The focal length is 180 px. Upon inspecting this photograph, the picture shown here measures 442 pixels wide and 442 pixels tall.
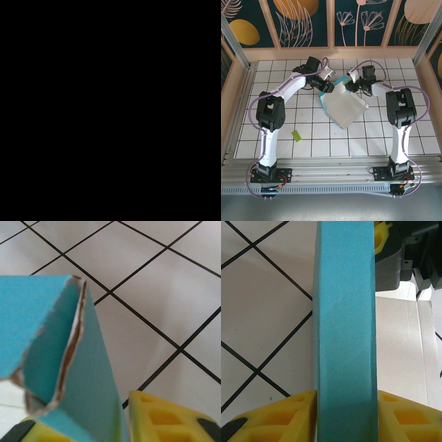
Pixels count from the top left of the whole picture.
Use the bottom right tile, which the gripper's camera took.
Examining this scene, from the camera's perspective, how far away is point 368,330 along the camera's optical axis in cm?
7.7

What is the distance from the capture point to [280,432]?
0.06 meters

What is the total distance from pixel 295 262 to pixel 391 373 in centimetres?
18.5

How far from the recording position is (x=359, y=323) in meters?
0.08

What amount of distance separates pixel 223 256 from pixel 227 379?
0.422 ft

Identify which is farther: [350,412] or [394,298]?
[394,298]

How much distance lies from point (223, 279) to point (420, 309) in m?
0.26

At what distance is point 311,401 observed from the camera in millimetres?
77

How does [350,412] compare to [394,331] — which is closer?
[350,412]

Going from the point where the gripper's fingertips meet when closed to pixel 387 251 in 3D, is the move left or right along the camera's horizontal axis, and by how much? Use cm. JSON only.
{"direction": "right", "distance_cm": 2.9}

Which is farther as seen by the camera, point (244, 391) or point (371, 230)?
point (244, 391)

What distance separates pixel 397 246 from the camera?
10.8cm

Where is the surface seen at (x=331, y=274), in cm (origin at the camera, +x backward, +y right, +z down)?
(-8.0, 0.0, -2.5)

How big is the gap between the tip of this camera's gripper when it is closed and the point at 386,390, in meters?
0.15

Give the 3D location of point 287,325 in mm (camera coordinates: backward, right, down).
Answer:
(-205, -49, -6)

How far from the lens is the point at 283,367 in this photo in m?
0.20

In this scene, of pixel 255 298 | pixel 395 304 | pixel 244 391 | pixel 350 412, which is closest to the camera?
pixel 350 412

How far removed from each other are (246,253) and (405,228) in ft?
0.57

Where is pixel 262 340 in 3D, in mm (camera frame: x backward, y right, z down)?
(-194, -72, 9)

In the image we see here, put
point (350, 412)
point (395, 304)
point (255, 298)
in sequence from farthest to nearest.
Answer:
point (395, 304) → point (255, 298) → point (350, 412)

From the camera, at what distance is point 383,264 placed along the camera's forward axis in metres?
0.12

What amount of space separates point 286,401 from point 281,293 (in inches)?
6.11

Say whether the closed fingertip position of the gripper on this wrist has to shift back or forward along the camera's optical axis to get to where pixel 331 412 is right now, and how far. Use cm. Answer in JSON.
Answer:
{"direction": "back", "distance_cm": 2.3}

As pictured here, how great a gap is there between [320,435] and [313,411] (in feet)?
0.04

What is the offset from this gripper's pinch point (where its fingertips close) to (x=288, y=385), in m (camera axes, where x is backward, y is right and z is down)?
(-0.100, -0.052, 0.022)

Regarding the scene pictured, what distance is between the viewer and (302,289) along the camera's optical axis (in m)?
0.22

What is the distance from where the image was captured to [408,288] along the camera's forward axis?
0.27 m
